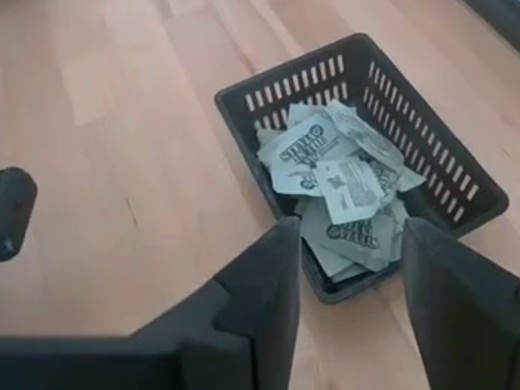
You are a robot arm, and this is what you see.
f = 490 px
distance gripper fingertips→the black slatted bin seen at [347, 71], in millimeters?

248 mm.

